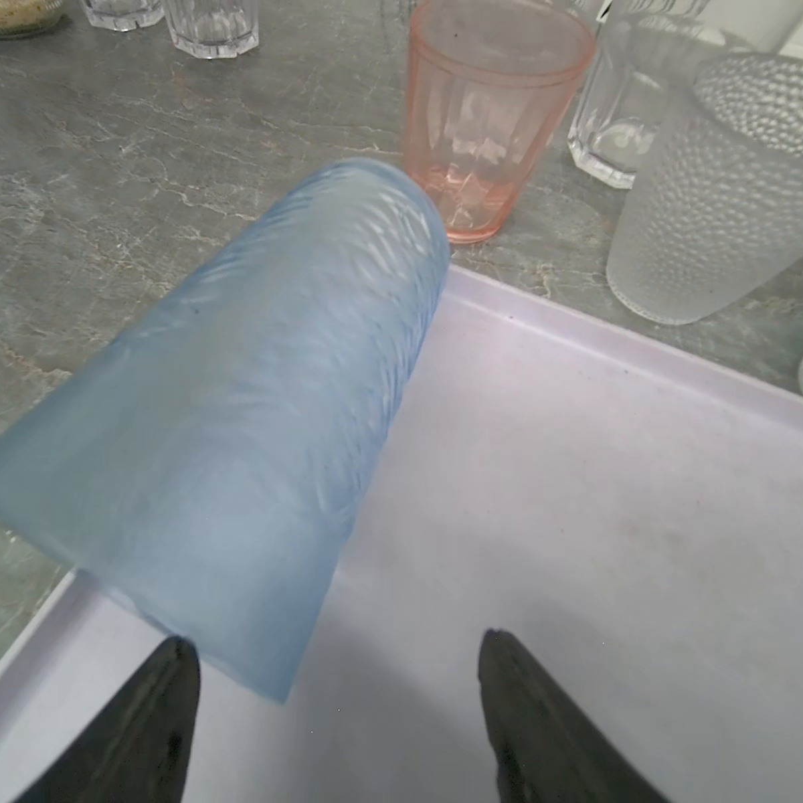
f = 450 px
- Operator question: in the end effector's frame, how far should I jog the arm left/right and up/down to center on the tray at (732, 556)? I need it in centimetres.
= right: 13.7; down: 2.7
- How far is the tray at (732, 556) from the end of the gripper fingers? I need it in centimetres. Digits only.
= 14.9
